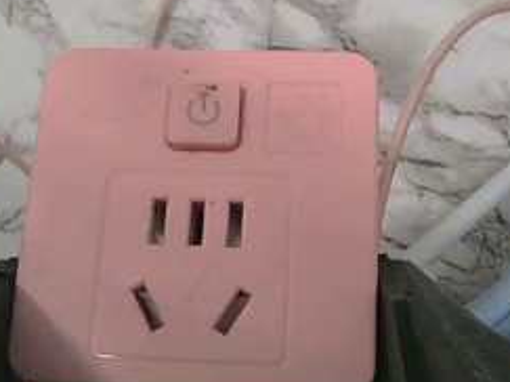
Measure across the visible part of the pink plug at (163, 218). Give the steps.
Real size ≈ 5.7 cm
Endpoints: (28, 212), (378, 230)
Apparent size = √((378 - 28)² + (230 - 212)²) = 350 px
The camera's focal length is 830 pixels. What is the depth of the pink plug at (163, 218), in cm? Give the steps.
Depth = focal length × real size / apparent size = 830 × 5.7 / 350 = 13.5 cm
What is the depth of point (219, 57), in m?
0.141
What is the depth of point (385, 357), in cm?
13.4
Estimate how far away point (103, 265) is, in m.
0.133
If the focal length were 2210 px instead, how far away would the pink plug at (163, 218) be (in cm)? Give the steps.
Depth = focal length × real size / apparent size = 2210 × 5.7 / 350 = 36.0 cm
